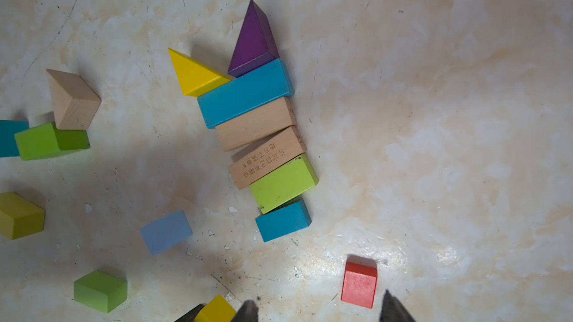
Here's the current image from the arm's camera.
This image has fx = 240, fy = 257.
Q: If paper is unrolled rightward across the image from beyond both, which of the red block seen at 360,276 or the teal block seen at 264,84 vanishes under it second?
A: the red block
Q: Pick the item nearer the photo's right edge: the red block seen at 360,276 or the teal block seen at 264,84?
A: the red block
Q: A hand reaching in from which edge of the photo is more likely to knock the green block seen at 43,141, left or right?
A: left
Q: Is the green block seen at 43,141 lost if only the right half of the frame is kept?
A: yes
